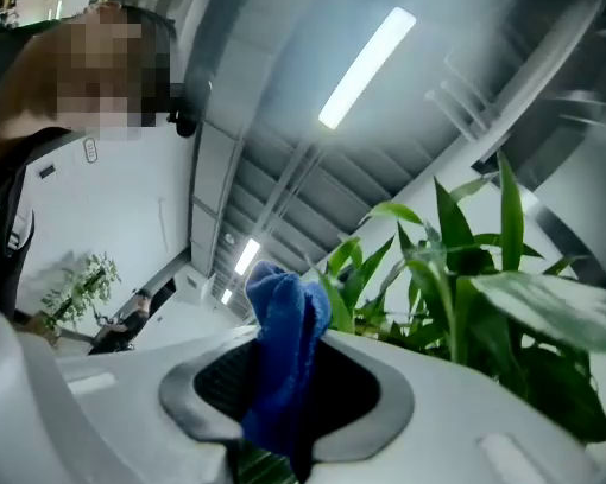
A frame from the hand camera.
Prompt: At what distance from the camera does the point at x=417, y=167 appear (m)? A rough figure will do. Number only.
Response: 1.6

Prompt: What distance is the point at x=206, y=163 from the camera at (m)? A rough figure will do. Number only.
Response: 2.0

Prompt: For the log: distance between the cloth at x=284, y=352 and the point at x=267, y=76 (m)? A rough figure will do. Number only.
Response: 1.9

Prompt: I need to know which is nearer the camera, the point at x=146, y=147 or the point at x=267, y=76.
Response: point at x=267, y=76

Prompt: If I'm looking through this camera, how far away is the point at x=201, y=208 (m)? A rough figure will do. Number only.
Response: 2.6

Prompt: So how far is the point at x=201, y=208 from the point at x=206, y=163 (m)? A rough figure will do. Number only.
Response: 0.8

